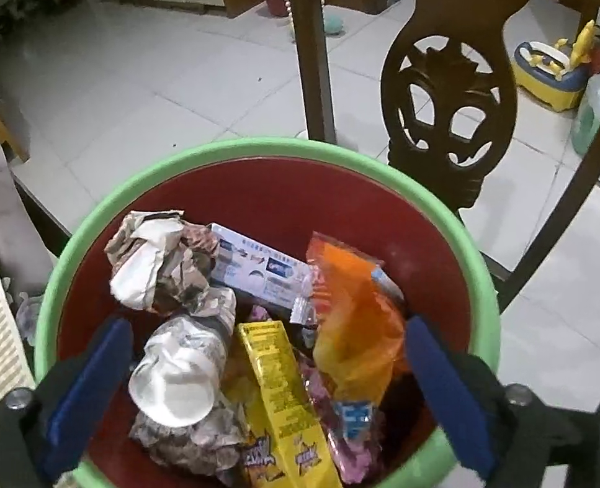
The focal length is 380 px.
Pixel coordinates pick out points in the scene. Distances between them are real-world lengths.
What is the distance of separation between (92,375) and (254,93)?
1681mm

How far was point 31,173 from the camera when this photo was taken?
1.615m

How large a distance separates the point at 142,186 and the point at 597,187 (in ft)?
4.746

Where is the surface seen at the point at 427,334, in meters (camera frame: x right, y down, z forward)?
(0.036, 0.026, 0.103)

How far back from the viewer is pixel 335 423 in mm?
236

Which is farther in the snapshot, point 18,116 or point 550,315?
point 18,116

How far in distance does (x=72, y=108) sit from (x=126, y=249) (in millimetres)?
2225

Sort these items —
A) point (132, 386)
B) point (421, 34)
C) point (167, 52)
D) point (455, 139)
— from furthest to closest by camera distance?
point (167, 52) > point (455, 139) > point (421, 34) > point (132, 386)

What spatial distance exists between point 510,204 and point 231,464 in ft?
3.843

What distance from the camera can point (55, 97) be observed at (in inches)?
79.77

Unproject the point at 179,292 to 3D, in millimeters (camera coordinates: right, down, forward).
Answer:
(-67, 28, 205)

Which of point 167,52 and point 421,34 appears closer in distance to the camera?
point 421,34

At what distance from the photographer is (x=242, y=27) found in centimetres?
199.8

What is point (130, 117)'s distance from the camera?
1.681m

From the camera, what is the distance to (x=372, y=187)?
0.240 meters

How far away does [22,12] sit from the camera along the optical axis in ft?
11.129

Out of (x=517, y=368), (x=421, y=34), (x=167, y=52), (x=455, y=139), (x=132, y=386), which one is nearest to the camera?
(x=132, y=386)

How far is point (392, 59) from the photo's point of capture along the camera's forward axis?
38.8 cm

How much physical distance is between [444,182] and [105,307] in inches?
15.78

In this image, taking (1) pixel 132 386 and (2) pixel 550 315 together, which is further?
(2) pixel 550 315

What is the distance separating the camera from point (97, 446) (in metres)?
0.159

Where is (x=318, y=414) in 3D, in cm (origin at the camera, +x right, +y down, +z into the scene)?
(1.4, 11.5, 24.0)

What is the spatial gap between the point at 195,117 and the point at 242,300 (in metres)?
1.502
